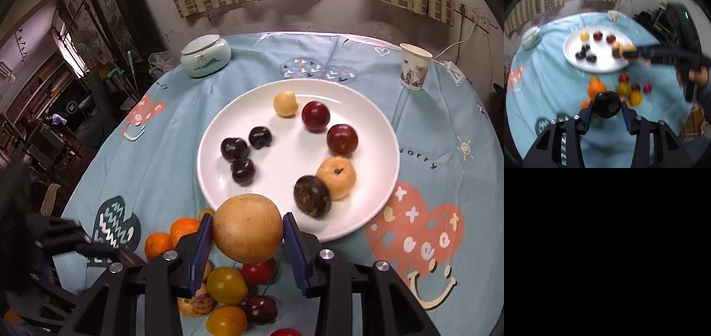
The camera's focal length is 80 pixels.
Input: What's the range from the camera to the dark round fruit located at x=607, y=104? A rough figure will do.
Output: 0.10 m.
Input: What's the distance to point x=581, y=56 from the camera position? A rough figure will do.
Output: 0.22 m.
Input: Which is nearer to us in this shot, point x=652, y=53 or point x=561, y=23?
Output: Point x=652, y=53.
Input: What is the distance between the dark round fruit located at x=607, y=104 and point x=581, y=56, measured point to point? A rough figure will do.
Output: 0.18 m.
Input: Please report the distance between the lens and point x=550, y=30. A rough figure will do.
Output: 0.30 m.
